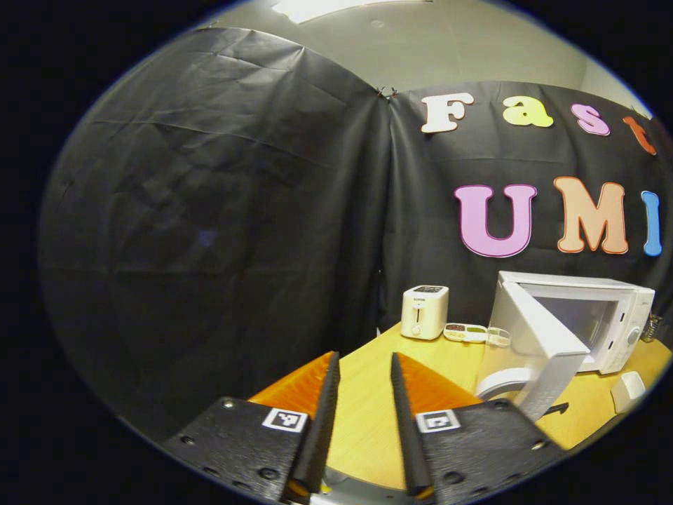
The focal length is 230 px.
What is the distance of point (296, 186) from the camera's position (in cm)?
60.0

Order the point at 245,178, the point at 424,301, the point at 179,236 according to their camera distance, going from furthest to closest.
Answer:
the point at 424,301 → the point at 245,178 → the point at 179,236

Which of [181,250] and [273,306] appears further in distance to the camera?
[273,306]

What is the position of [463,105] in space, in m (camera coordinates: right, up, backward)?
(0.560, 0.802, -0.712)

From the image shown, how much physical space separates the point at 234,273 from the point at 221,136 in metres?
0.375

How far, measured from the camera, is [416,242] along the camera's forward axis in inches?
33.65

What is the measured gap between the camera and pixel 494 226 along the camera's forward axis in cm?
63.5

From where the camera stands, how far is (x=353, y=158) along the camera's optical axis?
29.72 inches

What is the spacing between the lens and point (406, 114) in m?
0.926

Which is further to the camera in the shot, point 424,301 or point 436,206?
point 436,206

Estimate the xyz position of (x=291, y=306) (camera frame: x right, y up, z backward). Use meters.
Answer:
(-0.126, -0.168, -0.594)

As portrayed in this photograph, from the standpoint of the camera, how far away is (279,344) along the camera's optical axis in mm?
558

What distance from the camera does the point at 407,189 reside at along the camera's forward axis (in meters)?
0.894

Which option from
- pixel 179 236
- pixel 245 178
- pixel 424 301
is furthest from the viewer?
pixel 424 301

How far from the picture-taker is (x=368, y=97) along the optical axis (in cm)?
86.2

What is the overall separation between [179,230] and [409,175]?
882 millimetres

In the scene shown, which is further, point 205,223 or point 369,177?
point 369,177

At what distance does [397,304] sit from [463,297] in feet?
0.900

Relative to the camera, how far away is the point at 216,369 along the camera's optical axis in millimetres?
419

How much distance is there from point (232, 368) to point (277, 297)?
0.253 metres

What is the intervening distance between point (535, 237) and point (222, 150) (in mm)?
954

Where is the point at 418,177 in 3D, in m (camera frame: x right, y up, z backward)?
(0.342, 0.365, -0.859)

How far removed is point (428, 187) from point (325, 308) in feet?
2.184
